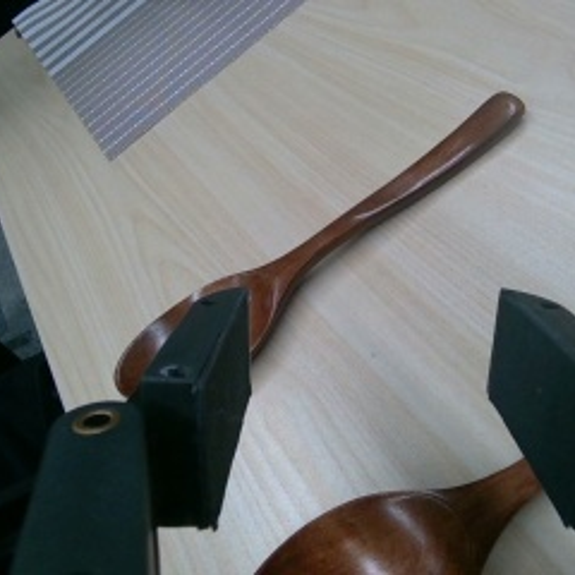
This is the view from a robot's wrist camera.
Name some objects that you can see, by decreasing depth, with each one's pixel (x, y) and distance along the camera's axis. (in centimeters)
1. gray striped placemat: [120, 65]; 35.9 cm
2. brown wooden spoon: [269, 286]; 19.2 cm

